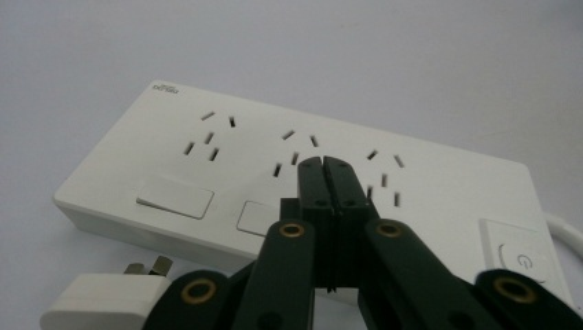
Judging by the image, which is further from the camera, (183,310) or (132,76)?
(132,76)

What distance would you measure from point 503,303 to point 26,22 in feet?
1.130

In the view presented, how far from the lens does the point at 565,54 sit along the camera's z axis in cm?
28.2

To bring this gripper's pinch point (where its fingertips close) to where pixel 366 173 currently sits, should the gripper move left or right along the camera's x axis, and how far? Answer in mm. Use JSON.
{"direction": "right", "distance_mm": 26}

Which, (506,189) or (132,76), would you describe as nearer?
(506,189)

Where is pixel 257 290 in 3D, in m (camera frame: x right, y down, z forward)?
(-0.006, 0.023, 0.055)

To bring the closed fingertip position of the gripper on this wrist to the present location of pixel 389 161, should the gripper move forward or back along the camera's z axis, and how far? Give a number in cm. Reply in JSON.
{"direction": "forward", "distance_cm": 3.6}

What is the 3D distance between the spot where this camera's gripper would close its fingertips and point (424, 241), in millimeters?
53

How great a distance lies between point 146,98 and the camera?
162mm

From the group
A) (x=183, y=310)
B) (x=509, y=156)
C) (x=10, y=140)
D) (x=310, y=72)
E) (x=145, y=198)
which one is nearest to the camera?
(x=183, y=310)

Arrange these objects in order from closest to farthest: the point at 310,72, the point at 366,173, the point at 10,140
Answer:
the point at 366,173, the point at 10,140, the point at 310,72

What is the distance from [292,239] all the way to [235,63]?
0.630ft

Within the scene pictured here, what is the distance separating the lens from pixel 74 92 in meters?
0.196

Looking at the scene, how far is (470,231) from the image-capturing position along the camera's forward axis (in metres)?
0.129

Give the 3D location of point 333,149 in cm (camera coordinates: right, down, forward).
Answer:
(2.1, -0.8, 15.1)

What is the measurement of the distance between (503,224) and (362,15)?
0.790 feet

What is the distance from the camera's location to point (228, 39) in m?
0.250

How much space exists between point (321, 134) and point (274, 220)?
56mm

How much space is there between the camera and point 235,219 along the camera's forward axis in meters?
0.123

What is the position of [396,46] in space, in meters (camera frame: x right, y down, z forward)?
(0.094, -0.106, 0.265)

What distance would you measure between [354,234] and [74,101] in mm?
202

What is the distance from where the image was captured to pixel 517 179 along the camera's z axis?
0.149 m

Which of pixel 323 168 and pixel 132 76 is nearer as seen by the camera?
pixel 323 168

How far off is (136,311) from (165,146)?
78mm

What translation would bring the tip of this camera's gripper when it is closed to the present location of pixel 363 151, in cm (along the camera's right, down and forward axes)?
(2.7, -1.4, 3.8)

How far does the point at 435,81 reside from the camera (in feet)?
0.778

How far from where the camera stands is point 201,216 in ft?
0.400
